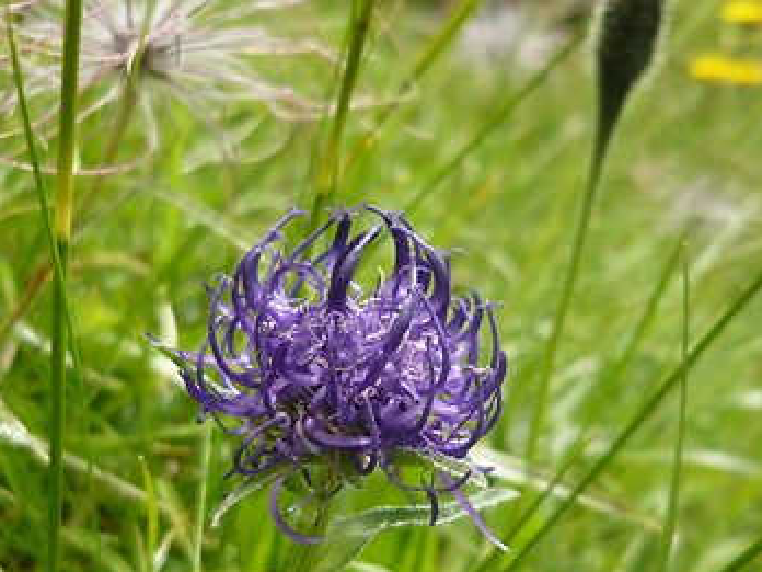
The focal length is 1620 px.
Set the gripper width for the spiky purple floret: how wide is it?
about 2.4cm

